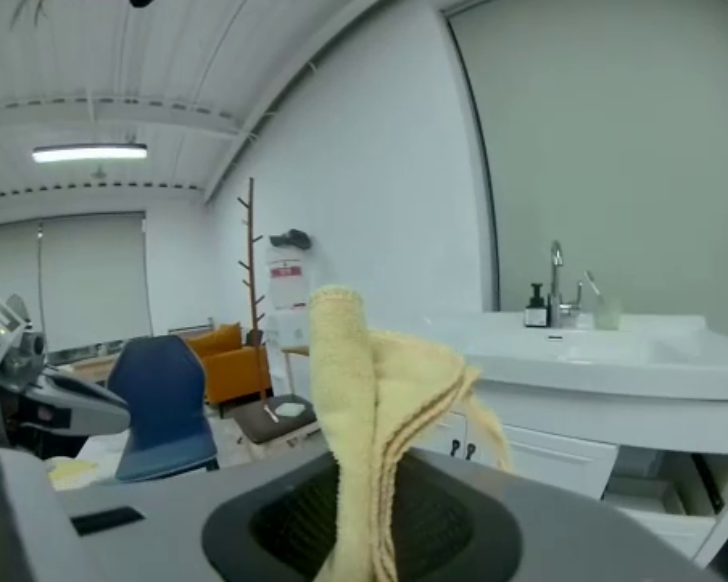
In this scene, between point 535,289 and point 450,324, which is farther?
point 450,324

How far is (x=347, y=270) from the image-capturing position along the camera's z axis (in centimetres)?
143.0

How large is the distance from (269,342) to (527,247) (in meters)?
1.56

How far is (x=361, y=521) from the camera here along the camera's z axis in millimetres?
69

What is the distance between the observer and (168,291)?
3.15 meters

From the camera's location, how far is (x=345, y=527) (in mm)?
70

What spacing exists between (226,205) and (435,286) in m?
3.28

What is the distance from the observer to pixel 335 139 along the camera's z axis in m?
1.49

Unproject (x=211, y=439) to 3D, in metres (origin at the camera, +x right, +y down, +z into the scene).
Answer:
(-0.612, 0.564, 0.761)

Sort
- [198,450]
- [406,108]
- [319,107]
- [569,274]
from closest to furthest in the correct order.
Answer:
[198,450] → [569,274] → [406,108] → [319,107]

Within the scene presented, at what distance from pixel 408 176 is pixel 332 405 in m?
1.21

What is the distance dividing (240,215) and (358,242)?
80.87 inches

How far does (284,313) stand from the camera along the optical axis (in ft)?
4.94

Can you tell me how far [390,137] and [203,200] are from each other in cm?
379.9

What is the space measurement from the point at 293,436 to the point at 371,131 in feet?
5.18

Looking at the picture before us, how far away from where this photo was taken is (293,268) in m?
1.63

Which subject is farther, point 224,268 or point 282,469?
point 224,268

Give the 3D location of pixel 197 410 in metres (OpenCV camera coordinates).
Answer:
(-0.771, 0.519, 0.903)

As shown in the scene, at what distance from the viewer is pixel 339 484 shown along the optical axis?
2.91 inches

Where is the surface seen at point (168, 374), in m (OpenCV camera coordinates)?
(-0.872, 0.342, 0.869)

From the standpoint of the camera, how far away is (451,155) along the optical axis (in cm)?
95.9

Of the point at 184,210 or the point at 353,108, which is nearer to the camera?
the point at 353,108

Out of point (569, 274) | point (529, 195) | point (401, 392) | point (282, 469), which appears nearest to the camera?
point (282, 469)
